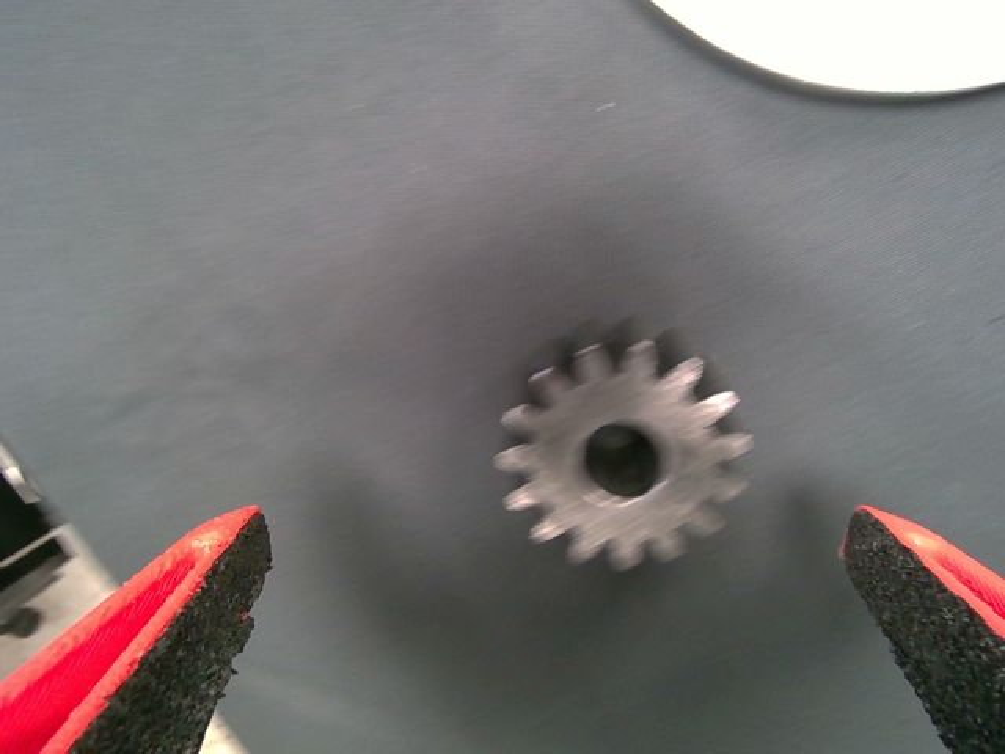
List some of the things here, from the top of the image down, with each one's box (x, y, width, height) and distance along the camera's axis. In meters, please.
- white round plate: [653, 0, 352, 94], 0.095 m
- metal gear: [495, 341, 257, 229], 0.104 m

